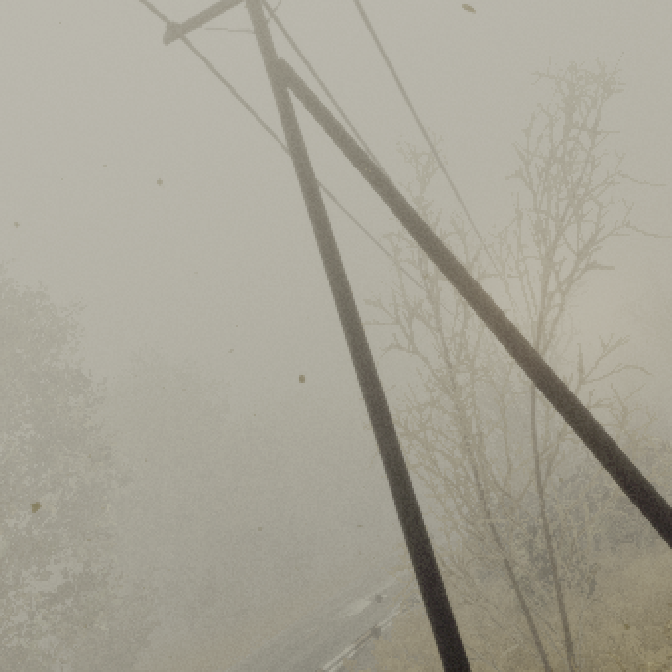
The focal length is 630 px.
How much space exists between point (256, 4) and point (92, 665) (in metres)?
32.6

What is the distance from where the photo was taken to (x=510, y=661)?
15.8 m

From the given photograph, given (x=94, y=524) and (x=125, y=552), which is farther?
(x=125, y=552)

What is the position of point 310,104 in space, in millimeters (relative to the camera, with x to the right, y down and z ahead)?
(-351, -3166, 8285)

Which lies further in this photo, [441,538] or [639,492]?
[441,538]

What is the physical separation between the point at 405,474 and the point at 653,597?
12.7 metres

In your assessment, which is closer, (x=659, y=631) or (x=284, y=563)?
(x=659, y=631)

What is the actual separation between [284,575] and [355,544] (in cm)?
2757

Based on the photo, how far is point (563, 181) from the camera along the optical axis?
49.9ft

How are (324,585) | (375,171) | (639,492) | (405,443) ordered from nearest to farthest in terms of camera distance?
(639,492) → (375,171) → (324,585) → (405,443)

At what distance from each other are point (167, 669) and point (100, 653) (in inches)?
141

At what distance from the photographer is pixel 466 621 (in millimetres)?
21396

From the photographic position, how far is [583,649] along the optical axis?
15068 millimetres

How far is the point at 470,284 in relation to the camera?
726cm

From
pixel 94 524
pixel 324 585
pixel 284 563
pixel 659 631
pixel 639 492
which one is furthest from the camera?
pixel 284 563

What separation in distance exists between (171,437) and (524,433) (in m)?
24.3
